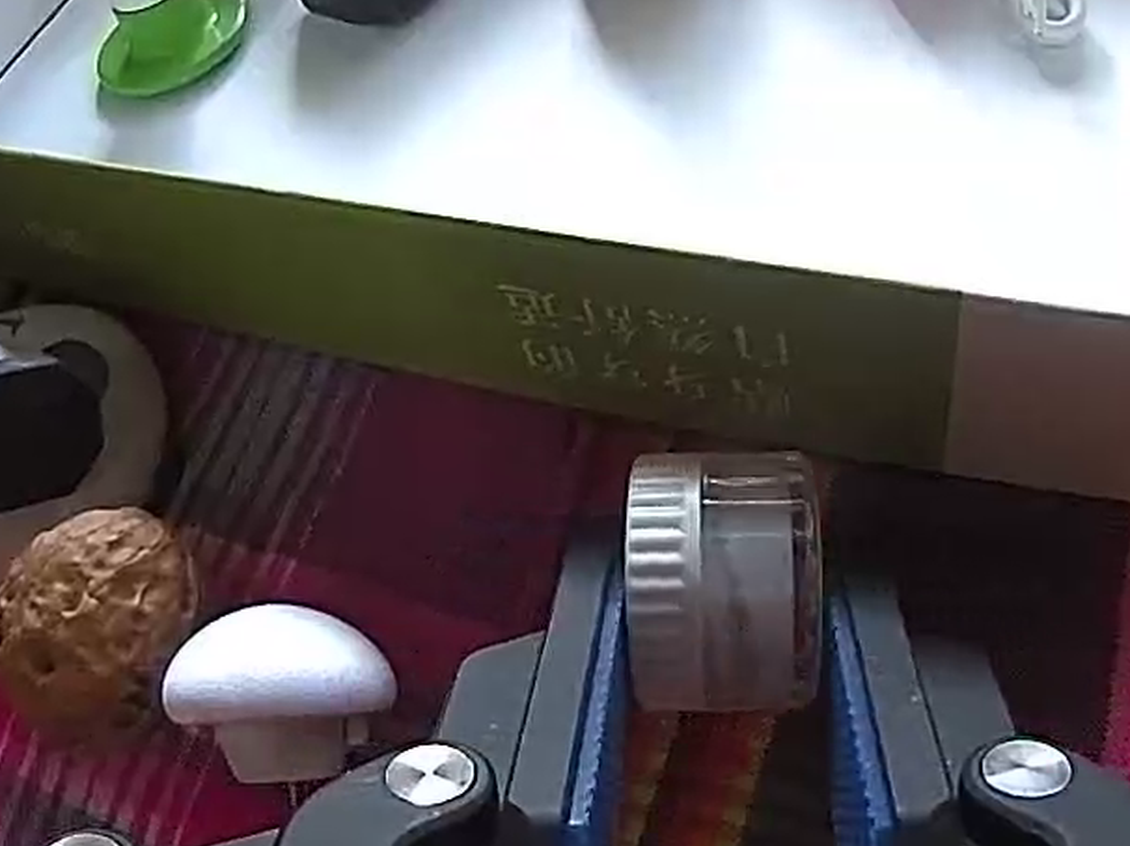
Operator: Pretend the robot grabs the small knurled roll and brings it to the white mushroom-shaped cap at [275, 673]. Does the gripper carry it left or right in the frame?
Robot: left
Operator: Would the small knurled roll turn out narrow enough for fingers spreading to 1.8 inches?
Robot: yes
